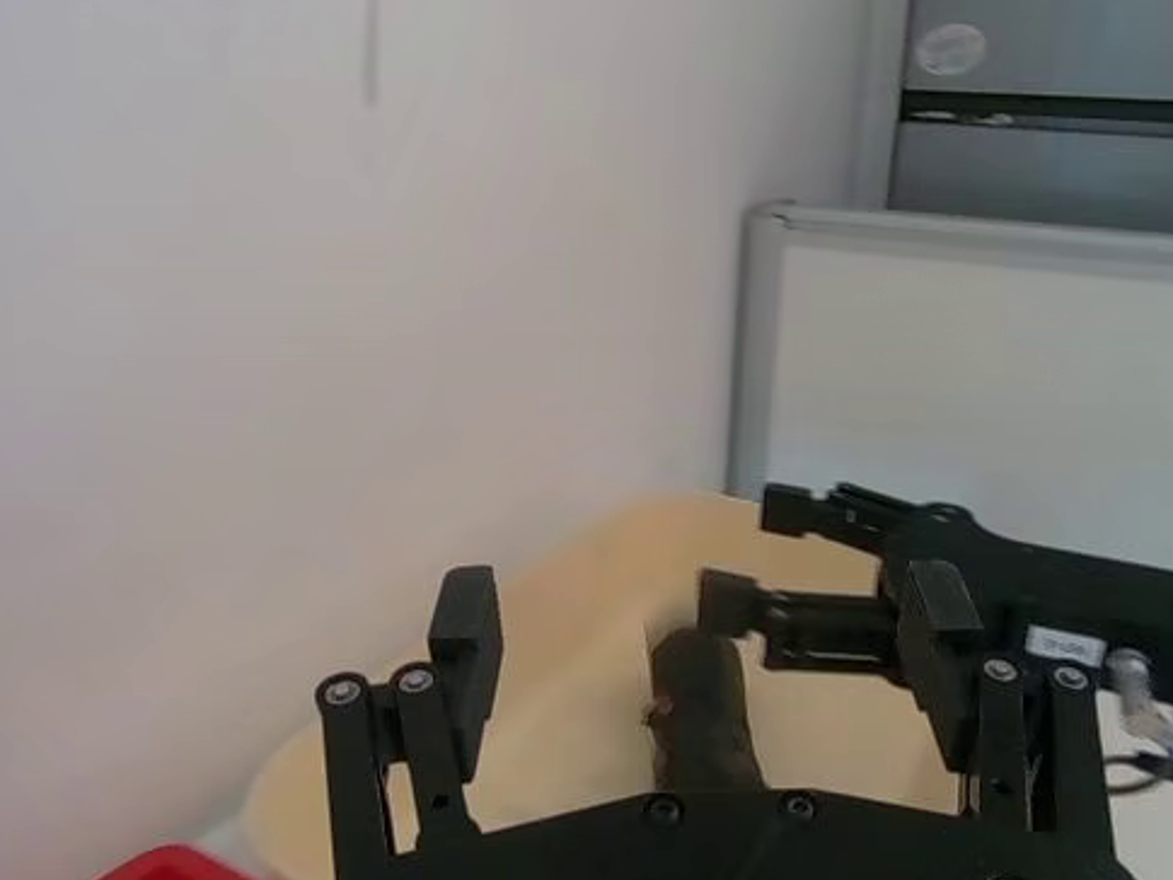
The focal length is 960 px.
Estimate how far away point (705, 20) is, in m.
0.69
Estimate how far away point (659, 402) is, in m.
0.78
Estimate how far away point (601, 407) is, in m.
0.69
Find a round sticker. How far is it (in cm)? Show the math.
Position in the image: (949, 49)
Edges: (917, 49), (985, 49)
Span in the image = 985 - 917 = 68 px
Physical span ≈ 7.6 cm
Distance = focal length · physical span / span in the image = 960 · 7.6 / 68 = 107.3 cm
